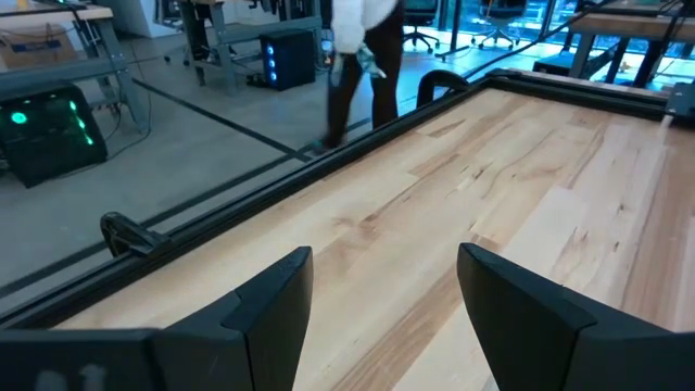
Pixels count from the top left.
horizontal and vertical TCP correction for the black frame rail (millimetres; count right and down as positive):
[-246, 118]
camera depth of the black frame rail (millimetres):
273
